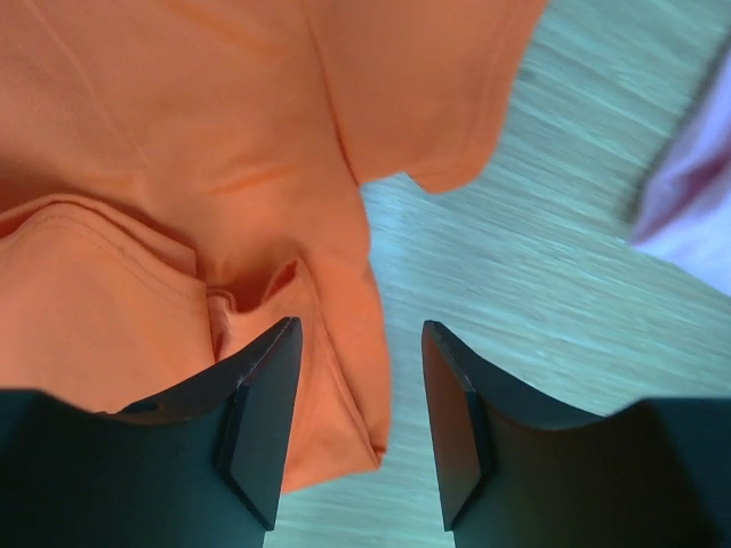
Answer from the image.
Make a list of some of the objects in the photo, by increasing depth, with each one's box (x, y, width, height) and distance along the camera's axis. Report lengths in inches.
- orange shirt: [0, 0, 545, 490], 8.1 in
- purple cloth: [632, 55, 99, 240], 8.4 in

